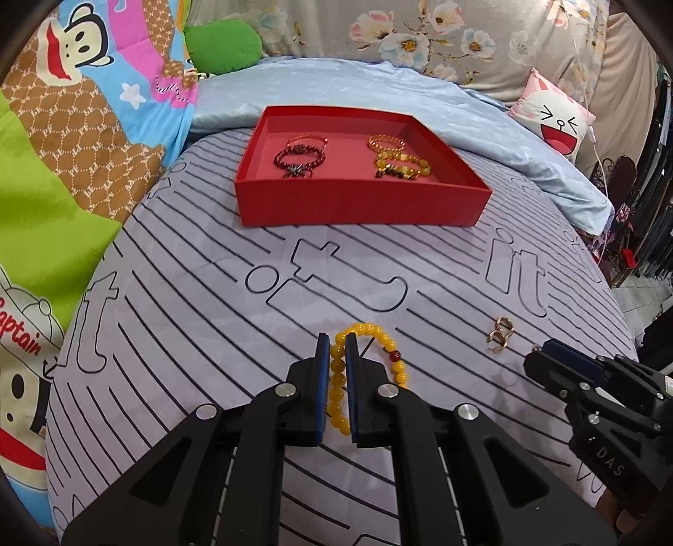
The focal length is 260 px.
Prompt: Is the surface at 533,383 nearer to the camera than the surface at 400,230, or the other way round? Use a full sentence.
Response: Of the two, the surface at 400,230 and the surface at 533,383, the one nearest the camera is the surface at 533,383.

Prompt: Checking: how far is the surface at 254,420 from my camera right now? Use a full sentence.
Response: The photo places the surface at 254,420 at a depth of 6.3cm.

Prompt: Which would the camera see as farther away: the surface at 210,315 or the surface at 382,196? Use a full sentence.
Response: Between the surface at 210,315 and the surface at 382,196, the more distant from the lens is the surface at 382,196.

